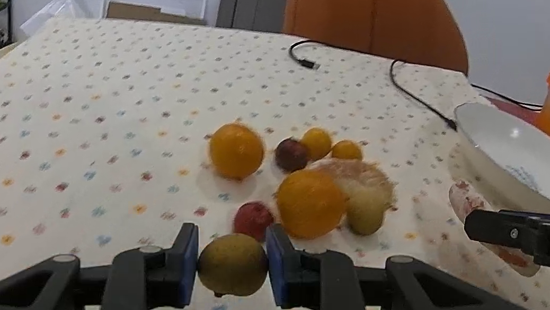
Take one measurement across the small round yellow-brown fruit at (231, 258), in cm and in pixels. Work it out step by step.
True size ≈ 2.1 cm
Opposite edges: (231, 234), (233, 294)
Size in the image = √((233 − 231)² + (294 − 234)²) = 60 px
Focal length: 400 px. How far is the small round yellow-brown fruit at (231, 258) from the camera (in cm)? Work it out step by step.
Distance from the camera = focal length × true size ÷ size in the image = 400 × 2.1 ÷ 60 = 14.0 cm
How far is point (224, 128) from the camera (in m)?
0.265
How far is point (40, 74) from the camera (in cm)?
35.6
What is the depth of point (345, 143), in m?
0.302
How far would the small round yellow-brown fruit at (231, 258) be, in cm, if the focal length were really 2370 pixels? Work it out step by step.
Distance from the camera = focal length × true size ÷ size in the image = 2370 × 2.1 ÷ 60 = 83.0 cm
